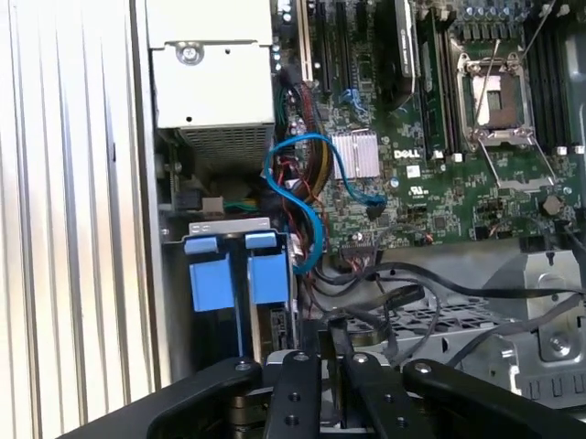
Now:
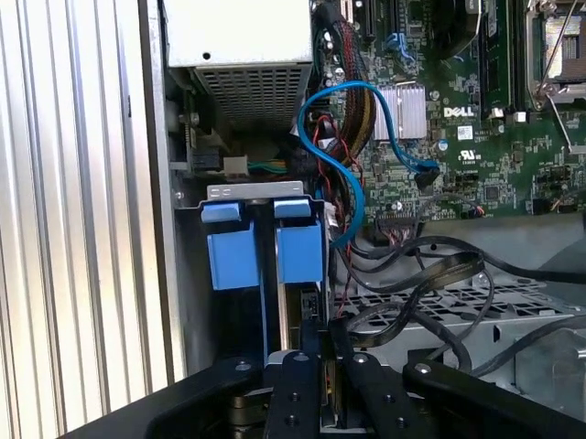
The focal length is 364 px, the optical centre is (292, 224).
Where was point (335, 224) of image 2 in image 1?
[300, 253]
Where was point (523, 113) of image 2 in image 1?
[459, 155]
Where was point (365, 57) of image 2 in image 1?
[324, 108]
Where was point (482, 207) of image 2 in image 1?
[432, 235]
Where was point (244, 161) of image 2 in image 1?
[220, 201]
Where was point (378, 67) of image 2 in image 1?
[336, 116]
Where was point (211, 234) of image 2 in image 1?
[192, 264]
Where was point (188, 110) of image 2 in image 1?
[172, 160]
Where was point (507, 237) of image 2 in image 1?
[456, 261]
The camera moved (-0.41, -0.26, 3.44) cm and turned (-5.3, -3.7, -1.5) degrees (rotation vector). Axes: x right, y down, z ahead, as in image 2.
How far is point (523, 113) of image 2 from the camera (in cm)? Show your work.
In image 1: (459, 155)
Lens distortion: small
With the camera's turn undone = (459, 155) rotated by (5.3, 3.7, 1.5) degrees = (495, 121)
Disparity in x = 495 - 523 = -28 px
Pixels from centre = 495 - 292 = 203 px
Depth = (focal length * move right - pixels from centre * move ahead) / disparity = (364 * (-0.41) - 203 * 3.44) / (-28) = (-149.24 - 698.32) / (-28) = -847.56 / (-28) = 30.3 cm
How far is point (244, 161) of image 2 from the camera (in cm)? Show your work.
In image 1: (220, 201)
Lens distortion: small
With the camera's turn undone = (220, 201) rotated by (5.3, 3.7, 1.5) degrees = (245, 166)
Disparity in y = 166 - 161 = 5 px, too small to triangulate
Estimated depth ≈ 22.1 cm
